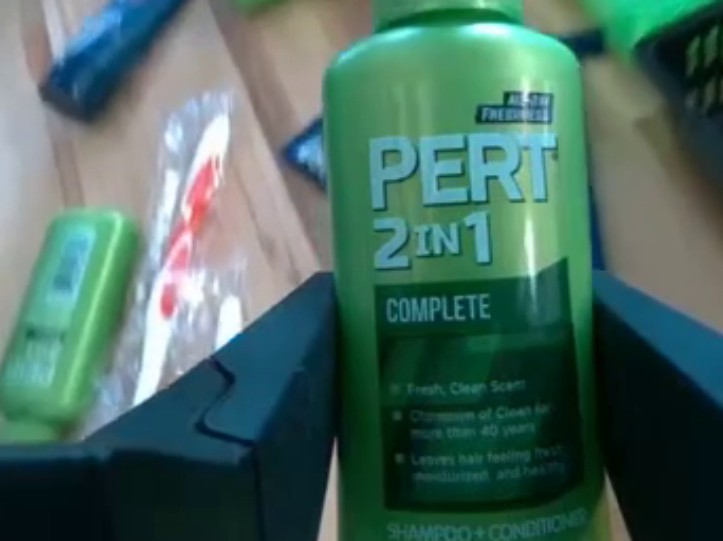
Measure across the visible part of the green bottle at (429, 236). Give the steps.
Physical size ≈ 3.2 cm
Edges: (334, 240), (587, 230)
Apparent size = √((587 − 334)² + (240 − 230)²) = 253 px
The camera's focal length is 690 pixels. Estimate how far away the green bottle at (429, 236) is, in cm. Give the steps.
Depth = focal length × physical size / apparent size = 690 × 3.2 / 253 = 8.7 cm
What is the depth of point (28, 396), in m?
0.239
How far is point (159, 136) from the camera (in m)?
0.312
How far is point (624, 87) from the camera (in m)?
0.266
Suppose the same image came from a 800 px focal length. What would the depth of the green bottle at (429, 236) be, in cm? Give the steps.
Depth = focal length × physical size / apparent size = 800 × 3.2 / 253 = 10.1 cm
